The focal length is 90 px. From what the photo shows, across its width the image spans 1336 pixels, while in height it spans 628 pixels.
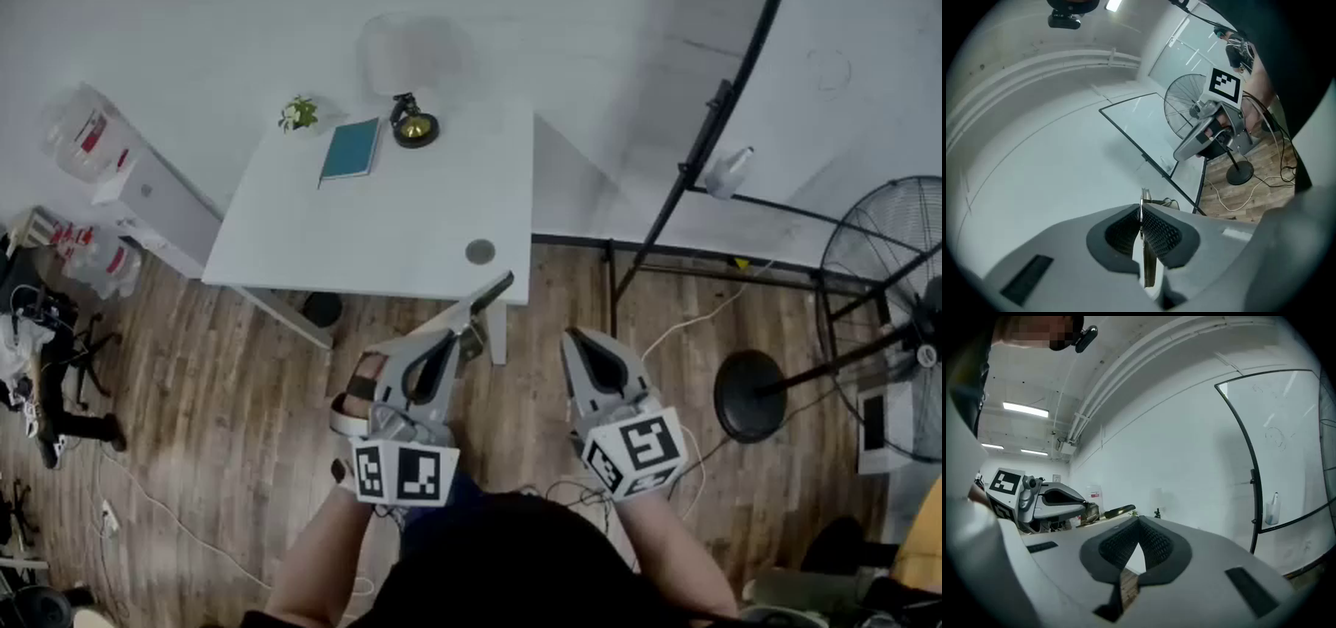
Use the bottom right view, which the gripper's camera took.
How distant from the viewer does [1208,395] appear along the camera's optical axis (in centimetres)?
66.3

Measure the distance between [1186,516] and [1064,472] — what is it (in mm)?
6349

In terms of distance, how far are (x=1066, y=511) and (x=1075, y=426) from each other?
2879 mm

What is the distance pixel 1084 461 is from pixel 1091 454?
608mm

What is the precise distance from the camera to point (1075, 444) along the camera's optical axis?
3279 millimetres

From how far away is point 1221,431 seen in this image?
61.4cm

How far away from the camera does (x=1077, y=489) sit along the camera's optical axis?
321.5 centimetres

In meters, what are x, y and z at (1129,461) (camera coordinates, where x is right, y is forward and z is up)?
(-0.166, 1.335, 0.130)

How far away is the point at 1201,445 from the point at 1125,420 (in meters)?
1.341

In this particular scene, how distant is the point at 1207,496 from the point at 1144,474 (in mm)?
711

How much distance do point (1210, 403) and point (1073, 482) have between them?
201.50 inches

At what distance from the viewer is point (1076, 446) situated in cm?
331.8

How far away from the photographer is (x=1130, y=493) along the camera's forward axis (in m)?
1.259

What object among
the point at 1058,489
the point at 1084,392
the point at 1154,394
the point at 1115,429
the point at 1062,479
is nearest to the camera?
the point at 1058,489

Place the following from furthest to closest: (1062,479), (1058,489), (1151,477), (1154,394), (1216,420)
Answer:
1. (1062,479)
2. (1154,394)
3. (1151,477)
4. (1216,420)
5. (1058,489)

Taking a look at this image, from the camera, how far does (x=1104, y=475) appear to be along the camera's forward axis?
1811 mm

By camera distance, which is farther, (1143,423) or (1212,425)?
(1143,423)

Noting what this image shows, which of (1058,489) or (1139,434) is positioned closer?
(1058,489)

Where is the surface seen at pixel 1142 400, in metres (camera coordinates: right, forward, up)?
(0.024, 1.293, 1.153)

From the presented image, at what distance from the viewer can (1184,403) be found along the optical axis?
0.850 m

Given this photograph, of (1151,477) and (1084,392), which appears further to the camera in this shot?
(1084,392)

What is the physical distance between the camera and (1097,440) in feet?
7.337

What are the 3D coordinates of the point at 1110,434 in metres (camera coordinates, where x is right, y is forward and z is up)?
(-0.655, 1.827, 0.785)
